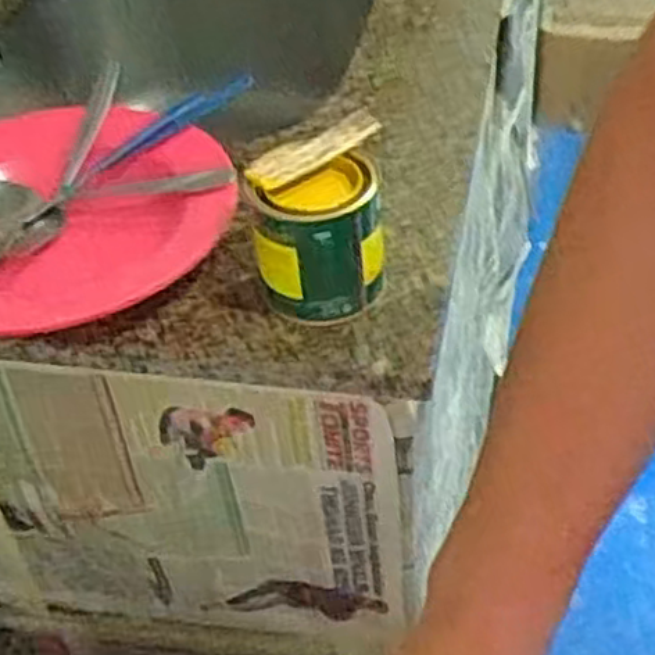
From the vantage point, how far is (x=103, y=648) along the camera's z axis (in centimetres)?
85.0

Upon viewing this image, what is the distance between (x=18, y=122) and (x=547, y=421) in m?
0.452

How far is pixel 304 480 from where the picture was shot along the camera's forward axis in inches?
24.82

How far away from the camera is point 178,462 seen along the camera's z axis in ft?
2.156

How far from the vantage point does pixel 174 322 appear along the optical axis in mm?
566

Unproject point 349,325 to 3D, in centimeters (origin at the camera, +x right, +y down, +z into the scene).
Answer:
(1.3, -0.1, 54.6)

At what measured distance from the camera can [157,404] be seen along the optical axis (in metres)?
0.618

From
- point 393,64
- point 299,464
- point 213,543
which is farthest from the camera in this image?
point 393,64

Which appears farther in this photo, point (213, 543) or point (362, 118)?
point (213, 543)

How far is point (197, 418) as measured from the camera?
61.8cm

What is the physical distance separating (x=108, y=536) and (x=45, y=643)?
0.215 metres

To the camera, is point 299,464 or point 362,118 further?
point 299,464

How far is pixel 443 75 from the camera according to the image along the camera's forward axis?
0.765m

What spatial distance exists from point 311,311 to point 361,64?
31.6cm

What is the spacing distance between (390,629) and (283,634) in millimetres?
93

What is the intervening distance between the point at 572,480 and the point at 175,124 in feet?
1.297

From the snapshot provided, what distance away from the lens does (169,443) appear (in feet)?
2.114

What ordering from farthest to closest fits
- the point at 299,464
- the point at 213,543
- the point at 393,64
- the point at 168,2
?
1. the point at 168,2
2. the point at 393,64
3. the point at 213,543
4. the point at 299,464

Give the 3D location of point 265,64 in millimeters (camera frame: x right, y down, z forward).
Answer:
(-82, -353, 1301)

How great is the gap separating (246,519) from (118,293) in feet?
0.690

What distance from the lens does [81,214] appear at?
0.638 m

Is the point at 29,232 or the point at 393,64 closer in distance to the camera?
the point at 29,232

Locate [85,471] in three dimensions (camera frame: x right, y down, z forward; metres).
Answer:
(-0.165, 0.098, 0.673)
